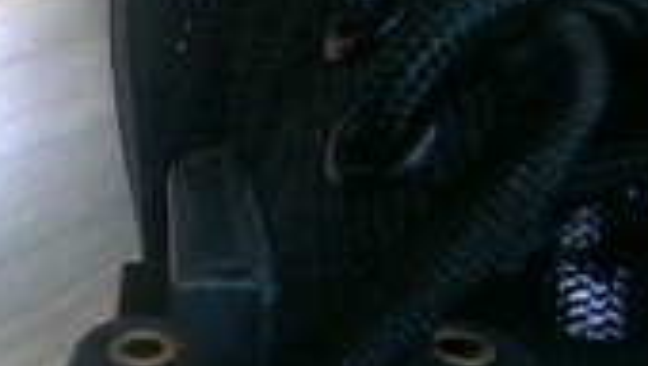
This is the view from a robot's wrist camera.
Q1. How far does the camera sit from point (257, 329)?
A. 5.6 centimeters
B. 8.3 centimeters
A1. B.

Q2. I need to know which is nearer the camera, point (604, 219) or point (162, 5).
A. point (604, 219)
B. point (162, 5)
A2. A.

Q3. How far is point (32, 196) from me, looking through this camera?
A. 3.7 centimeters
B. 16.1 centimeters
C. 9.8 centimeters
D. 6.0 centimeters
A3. B.

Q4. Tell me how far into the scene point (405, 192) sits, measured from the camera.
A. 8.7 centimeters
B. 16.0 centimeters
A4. A.

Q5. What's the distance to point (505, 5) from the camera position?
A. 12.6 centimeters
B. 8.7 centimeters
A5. B.

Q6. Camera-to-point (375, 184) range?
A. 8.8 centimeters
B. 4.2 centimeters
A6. A.

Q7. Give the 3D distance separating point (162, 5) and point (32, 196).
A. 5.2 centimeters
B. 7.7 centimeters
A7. A.

